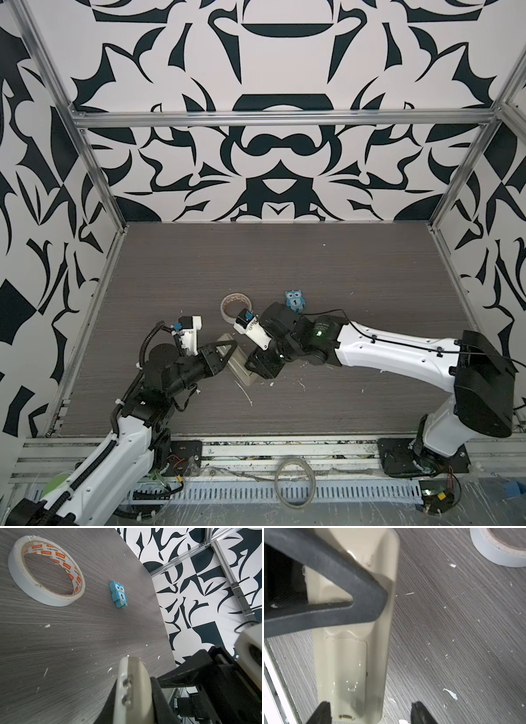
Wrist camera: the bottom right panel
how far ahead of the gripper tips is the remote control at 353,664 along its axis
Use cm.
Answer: 1.5 cm
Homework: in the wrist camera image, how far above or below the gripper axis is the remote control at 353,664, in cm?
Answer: 1.7 cm up
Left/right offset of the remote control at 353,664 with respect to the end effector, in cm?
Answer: 1.0 cm left
